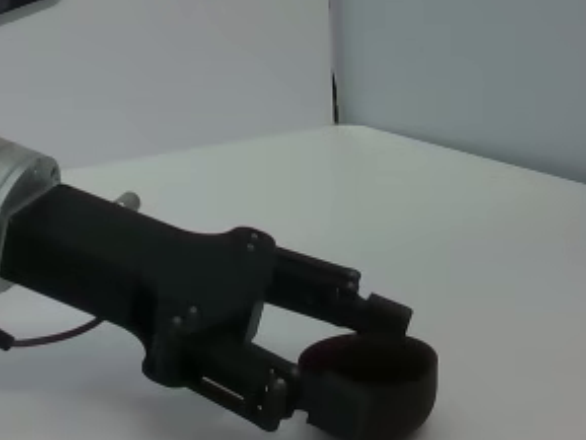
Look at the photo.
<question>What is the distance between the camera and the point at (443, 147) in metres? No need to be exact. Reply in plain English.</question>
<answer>Roughly 0.92 m from the viewpoint.</answer>
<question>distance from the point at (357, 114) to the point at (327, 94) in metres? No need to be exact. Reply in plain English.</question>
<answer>Roughly 0.03 m in a straight line.</answer>
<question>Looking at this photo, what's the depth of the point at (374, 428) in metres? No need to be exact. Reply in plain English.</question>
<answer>Roughly 0.43 m.</answer>
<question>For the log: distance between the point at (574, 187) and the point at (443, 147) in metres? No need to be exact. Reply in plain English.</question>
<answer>Estimated: 0.15 m.</answer>
